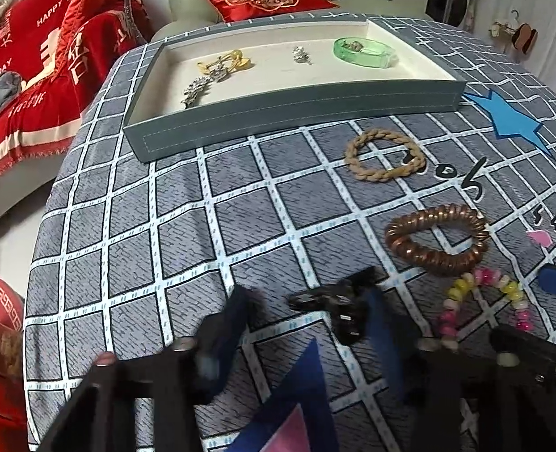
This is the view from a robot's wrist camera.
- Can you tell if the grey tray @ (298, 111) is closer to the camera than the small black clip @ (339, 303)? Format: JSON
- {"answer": false}
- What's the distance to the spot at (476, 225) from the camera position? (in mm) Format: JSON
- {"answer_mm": 118}
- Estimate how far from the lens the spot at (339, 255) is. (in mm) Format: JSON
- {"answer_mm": 137}
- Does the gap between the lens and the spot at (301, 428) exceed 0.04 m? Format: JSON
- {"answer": true}
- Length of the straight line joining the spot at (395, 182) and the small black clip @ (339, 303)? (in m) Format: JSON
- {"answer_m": 0.091}
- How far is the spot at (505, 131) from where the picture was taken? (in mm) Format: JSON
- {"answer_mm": 195}
